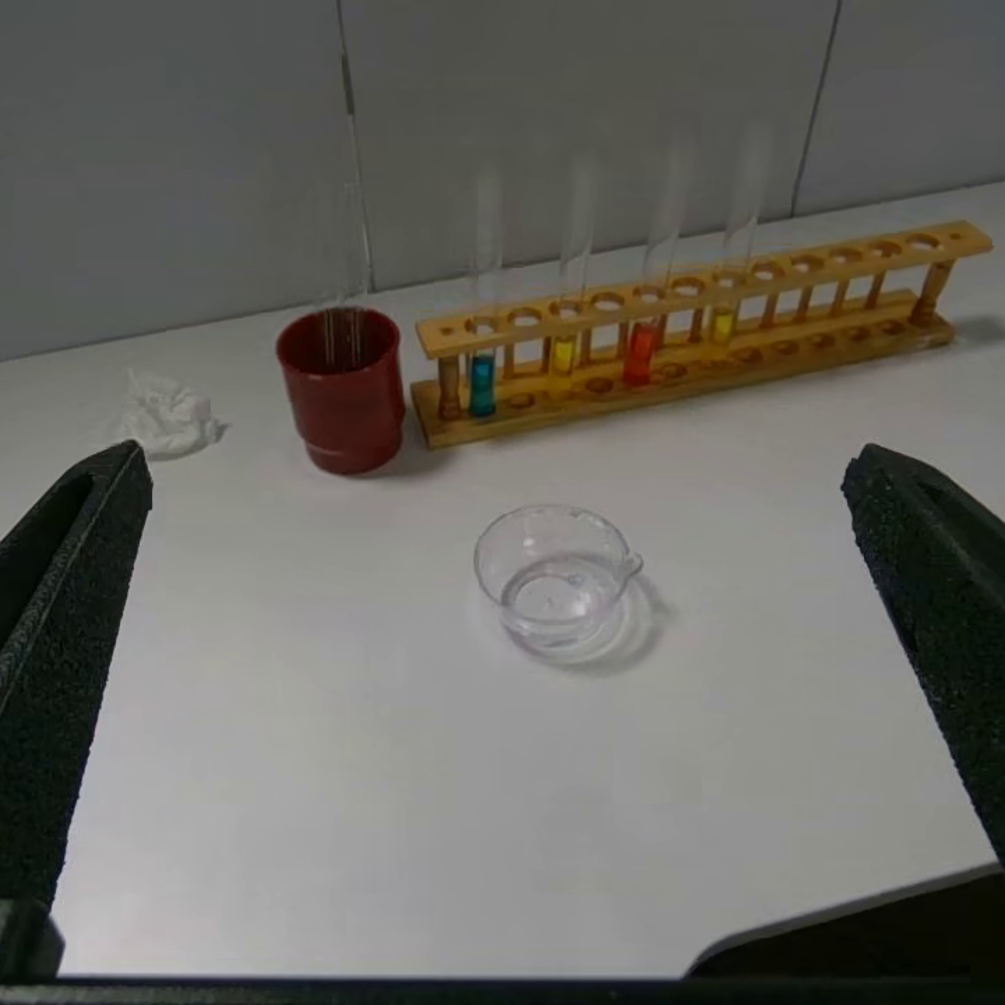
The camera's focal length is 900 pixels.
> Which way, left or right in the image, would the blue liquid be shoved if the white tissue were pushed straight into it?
right
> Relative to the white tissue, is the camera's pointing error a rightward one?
yes
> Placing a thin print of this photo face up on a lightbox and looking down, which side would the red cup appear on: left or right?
left
